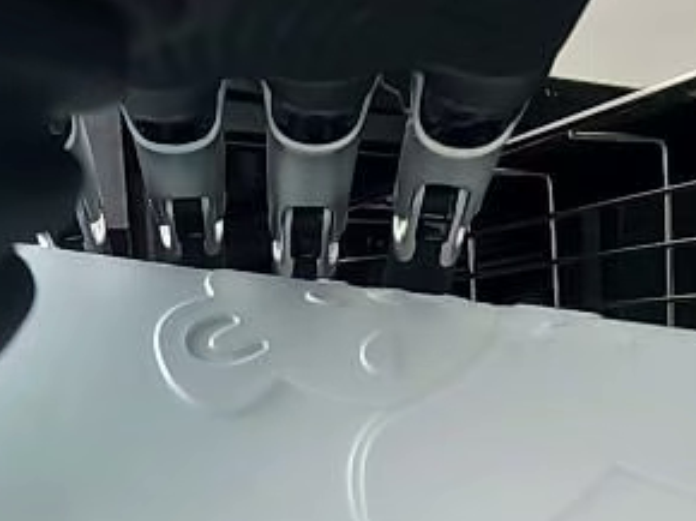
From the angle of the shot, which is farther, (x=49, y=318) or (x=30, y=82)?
(x=49, y=318)

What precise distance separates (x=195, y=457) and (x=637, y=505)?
0.064m

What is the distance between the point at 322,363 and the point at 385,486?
21 millimetres

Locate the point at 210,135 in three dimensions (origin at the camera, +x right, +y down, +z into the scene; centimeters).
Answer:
(-2.3, -2.0, 12.7)

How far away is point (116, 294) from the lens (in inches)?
4.52

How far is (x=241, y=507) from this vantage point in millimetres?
103

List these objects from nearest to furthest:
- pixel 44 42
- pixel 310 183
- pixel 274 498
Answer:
pixel 44 42, pixel 274 498, pixel 310 183

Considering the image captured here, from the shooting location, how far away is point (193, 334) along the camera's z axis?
0.114 meters

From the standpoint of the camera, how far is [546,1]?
0.266 ft

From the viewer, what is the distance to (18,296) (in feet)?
0.214

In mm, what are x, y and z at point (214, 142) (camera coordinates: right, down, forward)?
(-23, -20, 130)

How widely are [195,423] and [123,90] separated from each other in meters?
0.058

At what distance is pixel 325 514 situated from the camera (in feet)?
0.342

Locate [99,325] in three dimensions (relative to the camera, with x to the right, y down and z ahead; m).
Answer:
(-0.038, 0.010, 0.112)

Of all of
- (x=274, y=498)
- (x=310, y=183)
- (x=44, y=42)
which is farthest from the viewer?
(x=310, y=183)

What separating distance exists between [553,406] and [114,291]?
70mm

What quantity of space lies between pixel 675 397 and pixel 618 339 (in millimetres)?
12

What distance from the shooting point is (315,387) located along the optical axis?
0.114 m

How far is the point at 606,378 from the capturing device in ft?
0.402

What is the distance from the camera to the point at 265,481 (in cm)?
10.6

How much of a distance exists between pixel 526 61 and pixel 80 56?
0.050 metres

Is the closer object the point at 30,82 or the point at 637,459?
the point at 30,82
